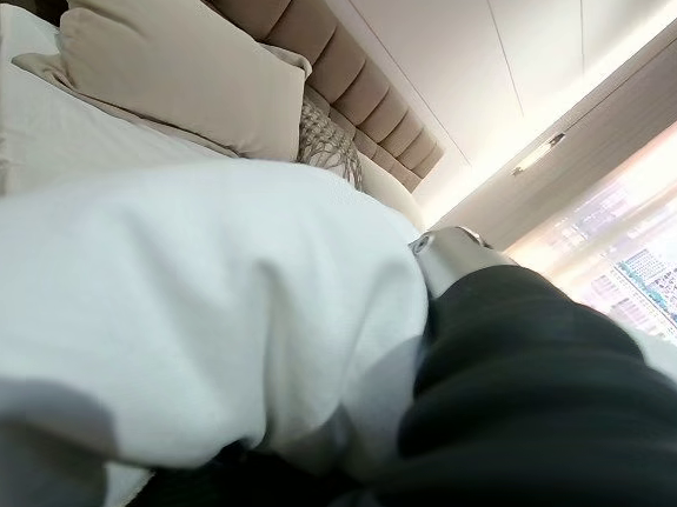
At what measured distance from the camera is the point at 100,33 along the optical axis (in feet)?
2.217

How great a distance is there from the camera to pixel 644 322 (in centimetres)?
238.8

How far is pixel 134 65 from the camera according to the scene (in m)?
0.698

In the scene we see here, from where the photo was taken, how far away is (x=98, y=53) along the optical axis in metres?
0.663

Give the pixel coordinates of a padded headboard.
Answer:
(351, 85)

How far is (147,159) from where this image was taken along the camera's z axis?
25.30 inches

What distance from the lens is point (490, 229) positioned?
2.776 metres

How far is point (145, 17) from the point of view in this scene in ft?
2.382
